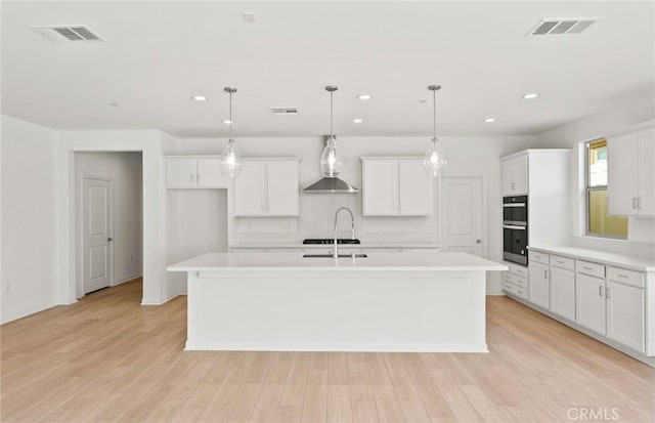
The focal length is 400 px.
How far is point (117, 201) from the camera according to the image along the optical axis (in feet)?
25.3

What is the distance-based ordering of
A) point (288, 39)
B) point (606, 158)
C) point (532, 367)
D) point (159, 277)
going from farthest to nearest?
point (159, 277) > point (606, 158) > point (532, 367) > point (288, 39)

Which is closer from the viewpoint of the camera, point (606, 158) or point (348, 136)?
point (606, 158)

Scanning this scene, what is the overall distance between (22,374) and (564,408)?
427 centimetres

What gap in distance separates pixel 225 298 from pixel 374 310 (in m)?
1.49

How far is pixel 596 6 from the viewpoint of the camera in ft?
7.84

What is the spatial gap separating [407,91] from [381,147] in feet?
8.20

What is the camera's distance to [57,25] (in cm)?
258

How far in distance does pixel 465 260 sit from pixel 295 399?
6.98 ft

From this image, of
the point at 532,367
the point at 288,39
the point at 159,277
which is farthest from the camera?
the point at 159,277

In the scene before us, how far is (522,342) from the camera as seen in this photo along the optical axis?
4.13m

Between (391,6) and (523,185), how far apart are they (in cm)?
425

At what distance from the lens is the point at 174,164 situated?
6090mm

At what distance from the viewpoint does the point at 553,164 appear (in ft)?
18.2

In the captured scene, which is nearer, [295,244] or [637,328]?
[637,328]

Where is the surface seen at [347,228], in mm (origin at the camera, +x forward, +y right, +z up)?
(6547, 327, -285)

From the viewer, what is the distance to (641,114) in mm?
4285

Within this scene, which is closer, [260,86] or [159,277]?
[260,86]

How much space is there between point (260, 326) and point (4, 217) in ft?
12.3

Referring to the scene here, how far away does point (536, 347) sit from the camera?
398 cm

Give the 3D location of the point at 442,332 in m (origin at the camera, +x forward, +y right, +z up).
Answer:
(3.94, 1.13, -1.19)

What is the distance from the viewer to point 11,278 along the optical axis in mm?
5168

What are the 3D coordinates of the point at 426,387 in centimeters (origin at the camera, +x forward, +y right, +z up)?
(309, 76, -136)
